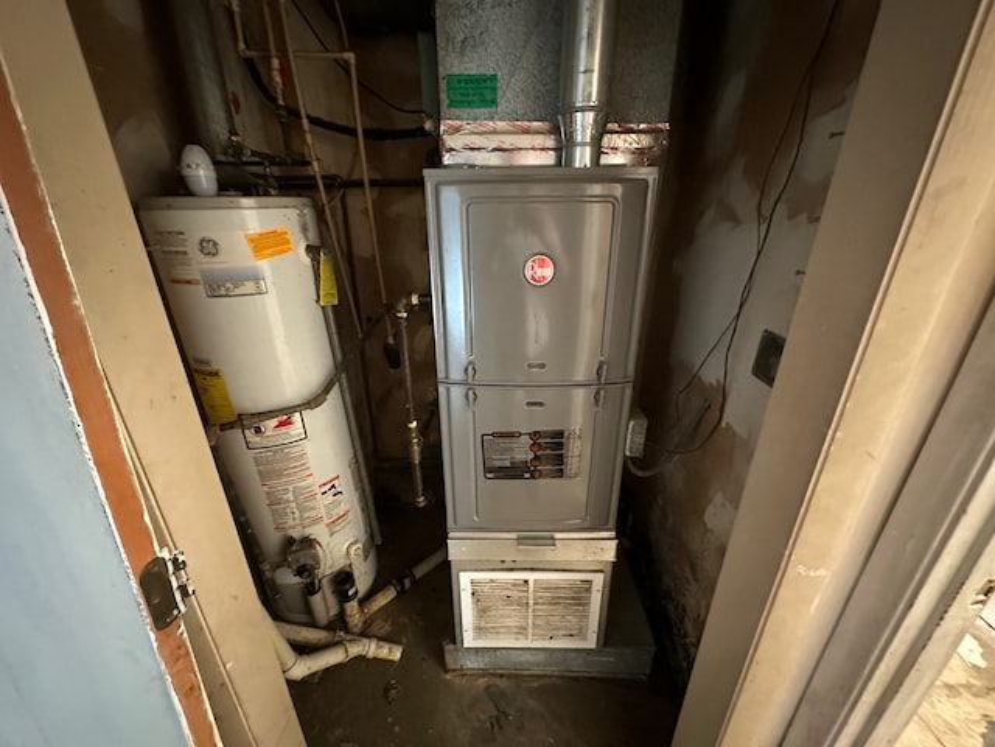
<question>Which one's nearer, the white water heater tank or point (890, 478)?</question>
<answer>point (890, 478)</answer>
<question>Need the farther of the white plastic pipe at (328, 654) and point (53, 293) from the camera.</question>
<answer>the white plastic pipe at (328, 654)</answer>
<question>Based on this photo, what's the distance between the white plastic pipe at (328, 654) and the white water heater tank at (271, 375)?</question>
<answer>about 31.1 inches</answer>
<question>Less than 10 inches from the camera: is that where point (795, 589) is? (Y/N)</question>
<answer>N</answer>
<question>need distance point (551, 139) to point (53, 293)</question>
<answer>about 34.5 inches</answer>
